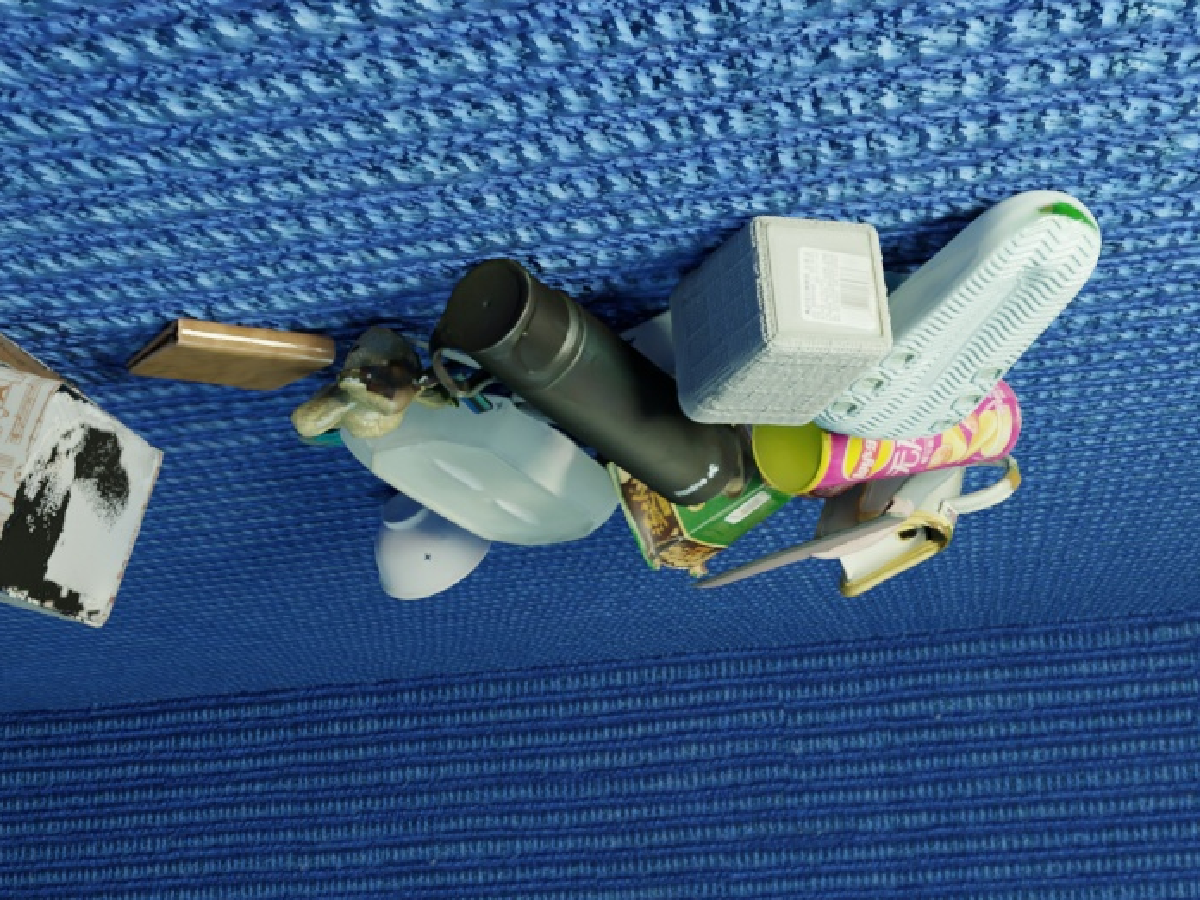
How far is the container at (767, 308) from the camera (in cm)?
89.5
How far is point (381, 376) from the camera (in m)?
1.003
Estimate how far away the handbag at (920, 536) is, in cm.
134.5
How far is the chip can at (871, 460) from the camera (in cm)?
113.2
